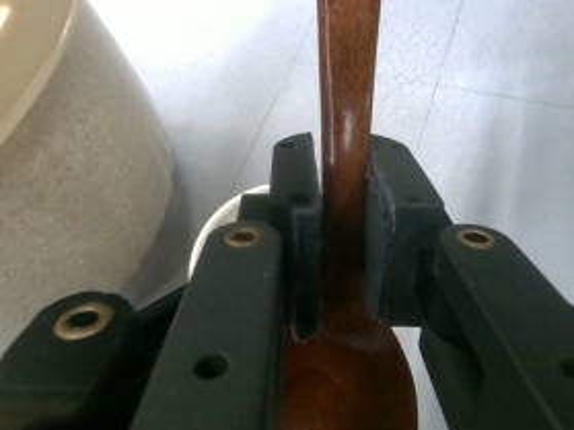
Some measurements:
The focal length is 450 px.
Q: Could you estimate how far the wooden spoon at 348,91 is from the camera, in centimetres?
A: It's about 9.4 centimetres away.
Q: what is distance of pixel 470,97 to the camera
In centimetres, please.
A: The camera is 25.1 centimetres from pixel 470,97.
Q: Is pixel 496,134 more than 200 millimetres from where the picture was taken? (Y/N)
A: Y.
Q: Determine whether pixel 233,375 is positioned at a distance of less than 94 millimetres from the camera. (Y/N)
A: Y.
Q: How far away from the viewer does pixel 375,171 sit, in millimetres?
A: I'd estimate 95 millimetres.
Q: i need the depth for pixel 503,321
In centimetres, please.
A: It's roughly 5.9 centimetres from the lens.
